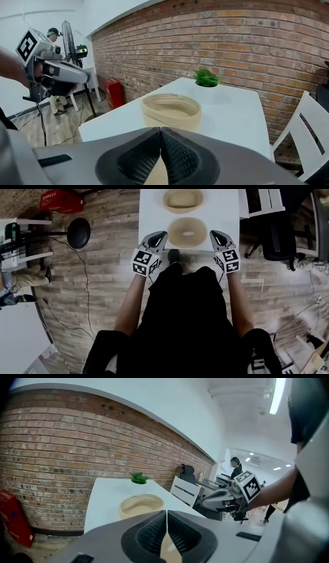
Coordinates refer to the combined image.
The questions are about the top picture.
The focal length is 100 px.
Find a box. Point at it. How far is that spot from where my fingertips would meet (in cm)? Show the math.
Where the fingertips would meet: pixel (154, 126), depth ~ 10.7 cm
Box: pixel (172, 111), depth ~ 41.8 cm
Forward = object depth - fingertip depth = 41.8 - 10.7 = 31.1 cm
Right of the fingertips ~ 5.9 cm
Down from the fingertips ~ 8.6 cm
Distance = sqrt(forward**2 + right**2 + down**2) = sqrt(31.1**2 + 5.9**2 + 8.6**2) = 32.8 cm
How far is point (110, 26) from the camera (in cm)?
145.8
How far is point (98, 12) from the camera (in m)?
1.365
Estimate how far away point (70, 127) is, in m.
1.183
